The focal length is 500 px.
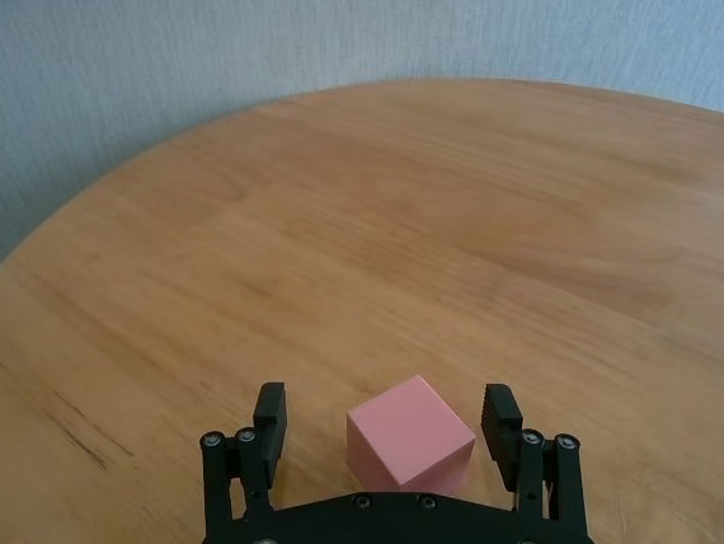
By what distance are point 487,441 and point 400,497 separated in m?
0.069

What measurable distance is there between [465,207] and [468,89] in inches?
8.16

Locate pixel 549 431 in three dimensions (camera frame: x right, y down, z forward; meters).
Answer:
(0.072, 0.061, 0.192)

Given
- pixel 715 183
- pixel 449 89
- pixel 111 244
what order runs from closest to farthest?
pixel 111 244
pixel 715 183
pixel 449 89

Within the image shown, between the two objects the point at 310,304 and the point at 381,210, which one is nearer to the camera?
the point at 310,304

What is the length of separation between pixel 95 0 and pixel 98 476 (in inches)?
13.10

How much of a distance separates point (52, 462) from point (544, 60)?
596mm

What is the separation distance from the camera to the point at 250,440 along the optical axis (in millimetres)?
144

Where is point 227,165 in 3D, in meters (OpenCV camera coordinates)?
(-0.096, -0.076, 0.354)

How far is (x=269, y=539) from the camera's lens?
10.0 centimetres

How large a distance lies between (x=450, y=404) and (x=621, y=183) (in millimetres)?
225

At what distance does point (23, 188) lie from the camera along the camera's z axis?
39.9cm

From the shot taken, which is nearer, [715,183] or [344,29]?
[715,183]

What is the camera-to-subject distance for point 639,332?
0.762ft

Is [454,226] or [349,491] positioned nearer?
[349,491]

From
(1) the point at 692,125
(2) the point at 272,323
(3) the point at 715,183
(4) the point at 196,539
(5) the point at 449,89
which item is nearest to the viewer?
(4) the point at 196,539

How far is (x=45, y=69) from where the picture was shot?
360mm

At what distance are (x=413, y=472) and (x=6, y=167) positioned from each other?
0.404m

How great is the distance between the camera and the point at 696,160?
0.362 m

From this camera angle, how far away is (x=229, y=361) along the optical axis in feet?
0.710

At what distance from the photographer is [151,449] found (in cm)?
18.4

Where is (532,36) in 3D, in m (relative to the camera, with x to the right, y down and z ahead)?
(0.186, -0.257, 0.544)

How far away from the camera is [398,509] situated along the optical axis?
0.108m
